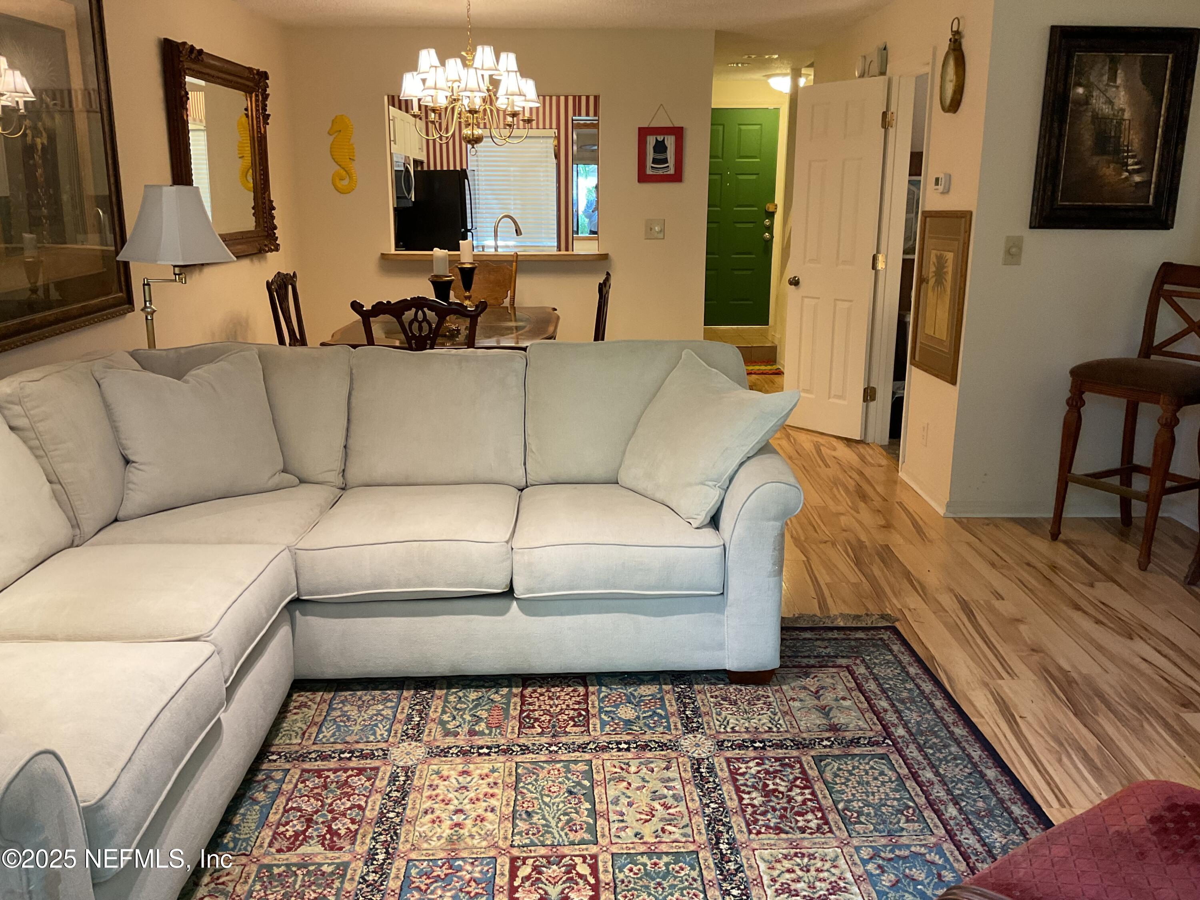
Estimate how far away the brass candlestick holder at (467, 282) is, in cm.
571.6
